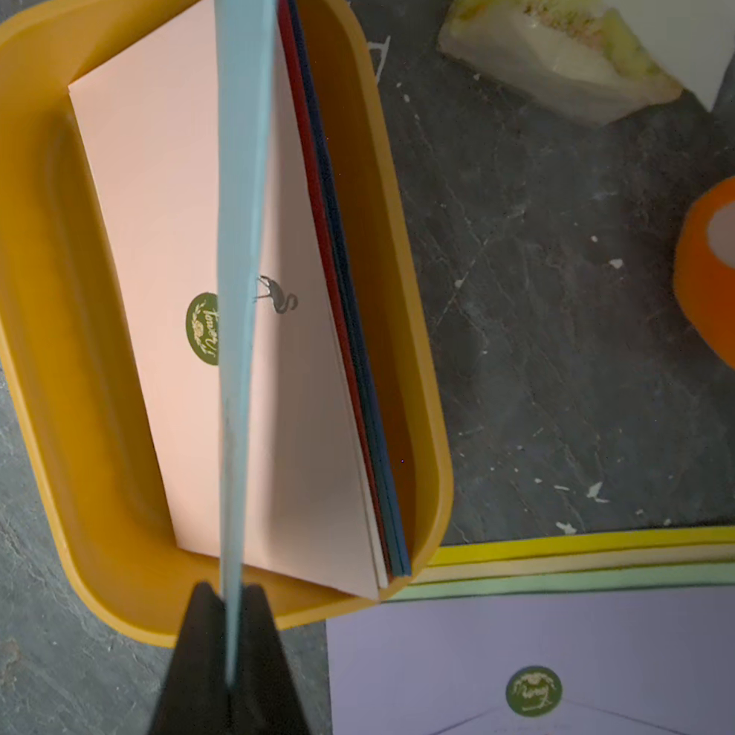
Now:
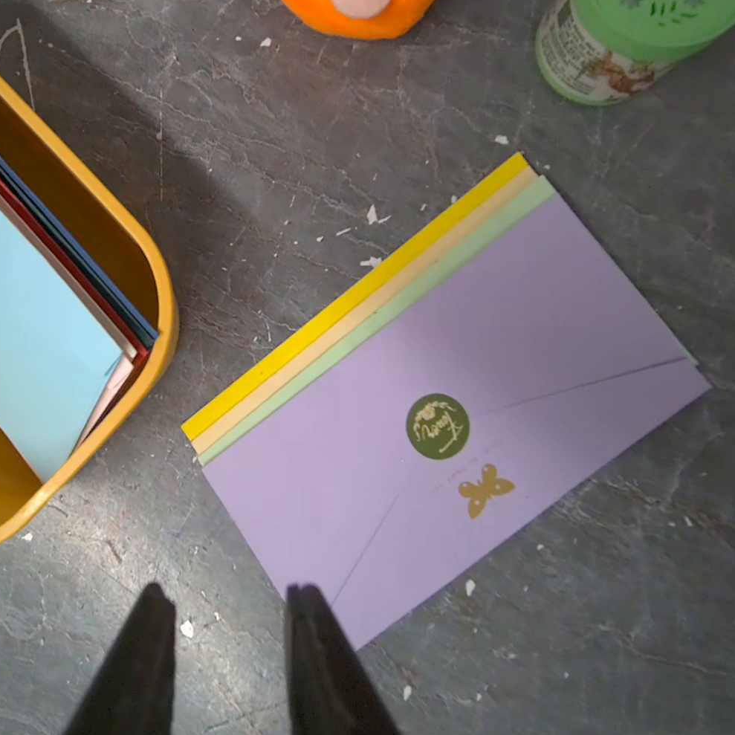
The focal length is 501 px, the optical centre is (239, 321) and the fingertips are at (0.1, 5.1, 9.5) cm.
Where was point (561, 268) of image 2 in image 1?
[710, 636]
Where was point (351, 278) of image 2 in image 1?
[541, 531]
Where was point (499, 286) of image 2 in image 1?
[659, 626]
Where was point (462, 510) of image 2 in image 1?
out of view
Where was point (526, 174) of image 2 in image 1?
out of view
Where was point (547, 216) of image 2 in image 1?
[734, 593]
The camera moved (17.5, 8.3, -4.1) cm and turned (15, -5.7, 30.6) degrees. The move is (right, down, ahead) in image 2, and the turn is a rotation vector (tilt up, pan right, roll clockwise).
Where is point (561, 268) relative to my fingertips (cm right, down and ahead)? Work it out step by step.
Same point in image 1: (710, 636)
Lens distortion: small
With the camera's turn undone = (710, 636) rotated by (-15, 5.7, -30.6) degrees = (1072, 489)
Disparity in x = 1072 - 561 = 511 px
Pixels from centre = 1072 - 239 = 833 px
Depth = (focal length * move right - pixels from centre * move ahead) / disparity = (501 * 17.5 - 833 * (-4.1)) / 511 = (8767.5 - (-3415.3)) / 511 = 12182.8 / 511 = 23.8 cm
Right of the camera ~ 15.3 cm
Down from the camera ~ -2.3 cm
Offset = (right, down, depth) - fingertips = (15.3, -2.3, 23.8) - (0.1, 5.1, 9.5) = (15.2, -7.4, 14.3) cm
If I closed now, would that point be between the fingertips? no
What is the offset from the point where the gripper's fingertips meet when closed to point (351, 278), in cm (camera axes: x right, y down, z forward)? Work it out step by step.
Same point in image 1: (541, 531)
Lens distortion: small
With the camera's turn undone = (541, 531) rotated by (-15, 5.7, -30.6) degrees = (771, 476)
Disparity in x = 771 - 351 = 420 px
Pixels from centre = 771 - 239 = 532 px
Depth = (focal length * move right - pixels from centre * move ahead) / disparity = (501 * 17.5 - 532 * (-4.1)) / 420 = (8767.5 - (-2181.2)) / 420 = 10948.7 / 420 = 26.1 cm
Right of the camera ~ 5.9 cm
Down from the camera ~ -2.1 cm
Offset = (right, down, depth) - fingertips = (5.9, -2.1, 26.1) - (0.1, 5.1, 9.5) = (5.8, -7.2, 16.6) cm
If I closed now, would that point be between the fingertips? no
